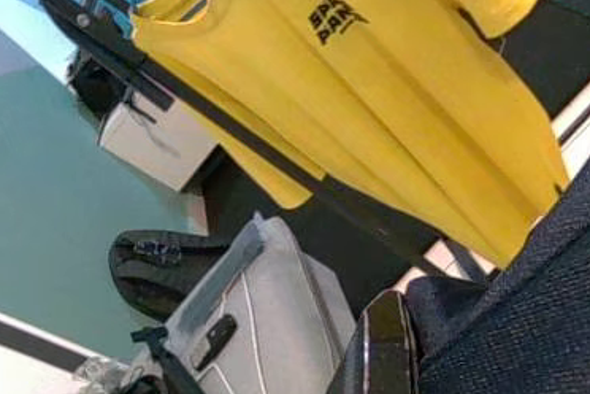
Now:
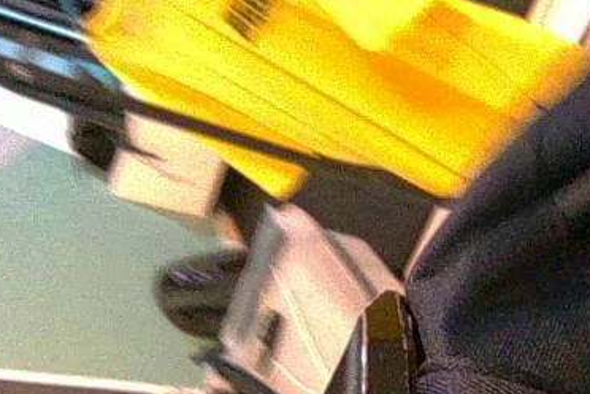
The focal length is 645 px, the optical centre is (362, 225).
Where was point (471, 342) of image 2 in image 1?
on the gripper
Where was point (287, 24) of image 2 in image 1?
[354, 60]
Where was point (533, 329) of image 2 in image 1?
on the gripper
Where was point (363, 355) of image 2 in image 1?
on the gripper
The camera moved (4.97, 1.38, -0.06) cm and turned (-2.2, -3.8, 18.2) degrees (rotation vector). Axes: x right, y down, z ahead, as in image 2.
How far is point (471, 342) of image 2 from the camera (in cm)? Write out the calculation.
Match in image 1: it moves with the camera, so can't triangulate
Estimated depth ~ 8.3 cm
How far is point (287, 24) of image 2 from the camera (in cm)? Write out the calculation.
Match in image 1: (354, 60)
Lens distortion: small
Without the rotation = (354, 60) rotated by (2.2, 3.8, -18.2) degrees = (341, 38)
Parallax in x = 341 - 287 = 54 px
Pixels from centre = 341 - 362 = -21 px
Depth = (focal length * move right - pixels from centre * move ahead) / parallax = (645 * 4.97 - (-21) * (-0.06)) / 54 = (3205.65 - 1.26) / 54 = 3204.39 / 54 = 59.3 cm
